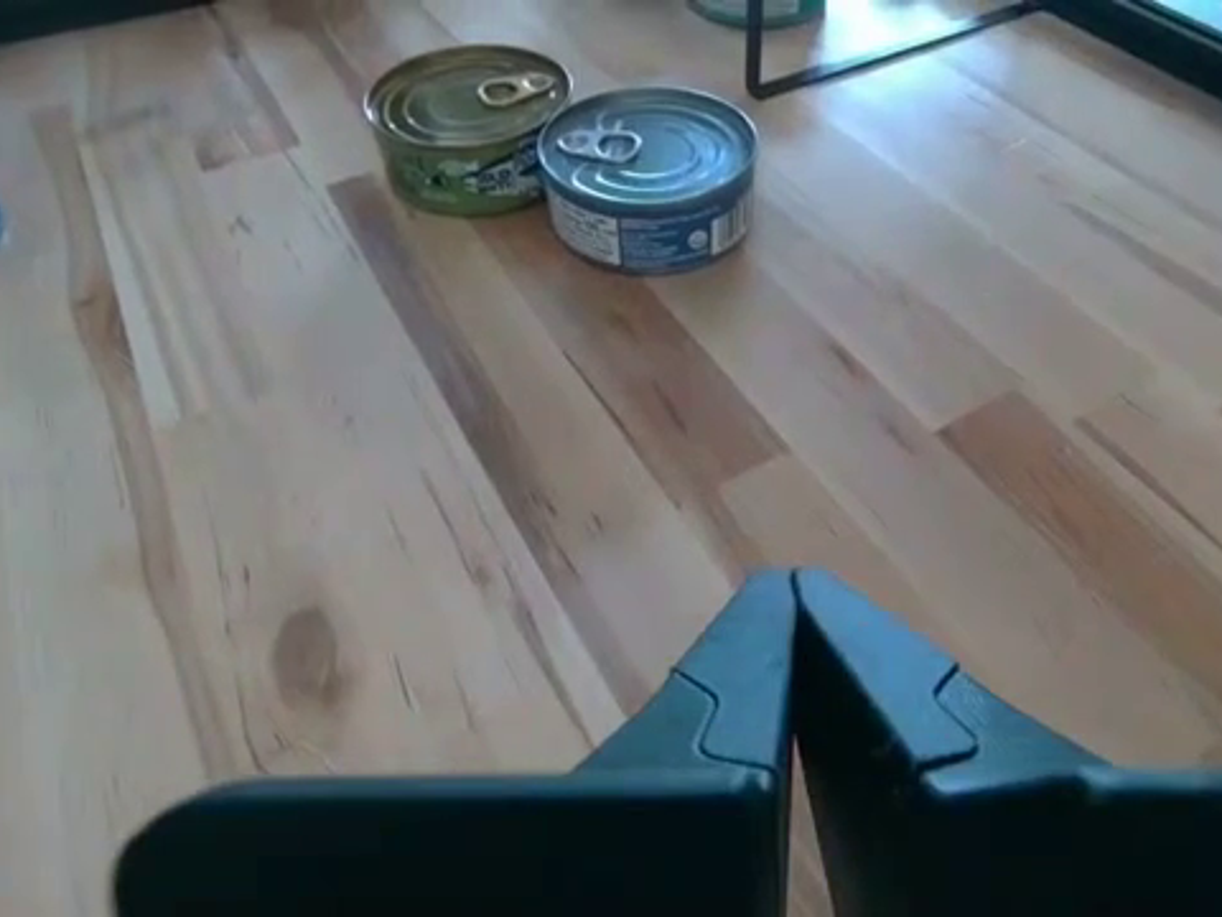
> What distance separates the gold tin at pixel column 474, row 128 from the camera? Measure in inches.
13.1 in.
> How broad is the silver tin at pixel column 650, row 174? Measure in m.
0.079 m.
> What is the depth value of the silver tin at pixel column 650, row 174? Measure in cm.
31.6 cm.
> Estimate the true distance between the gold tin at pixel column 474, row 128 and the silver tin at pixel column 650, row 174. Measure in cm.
7.8 cm.
